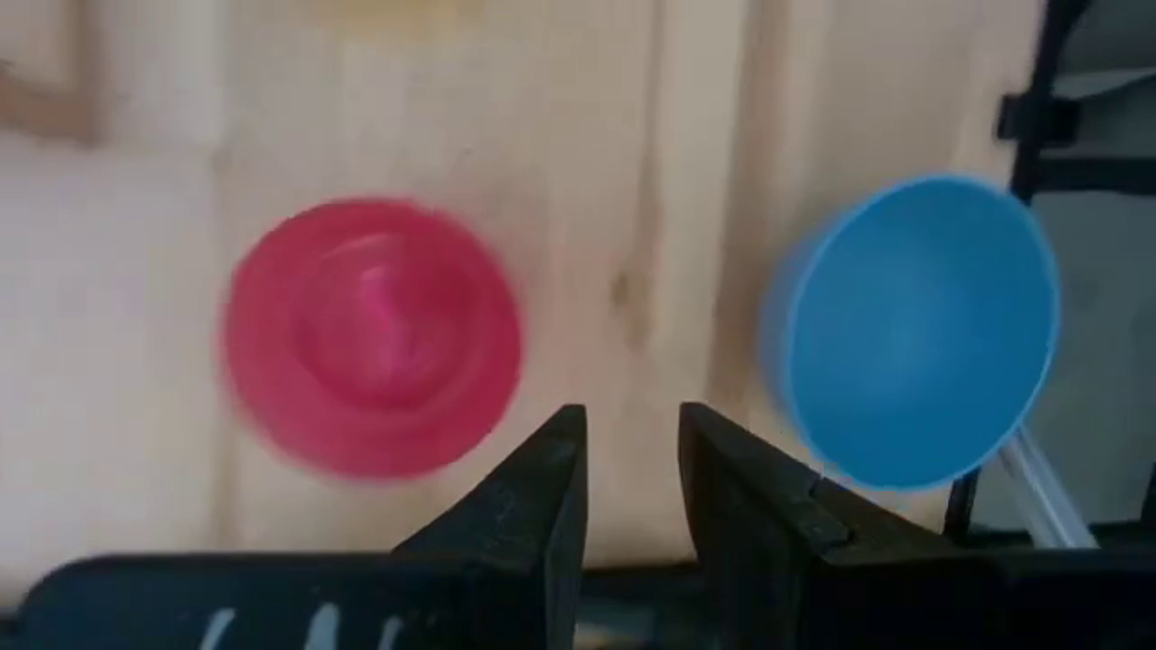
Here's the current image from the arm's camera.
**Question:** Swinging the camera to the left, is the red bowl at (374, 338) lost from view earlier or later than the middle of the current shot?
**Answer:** Later

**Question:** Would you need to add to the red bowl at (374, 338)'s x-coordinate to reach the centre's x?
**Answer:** Yes

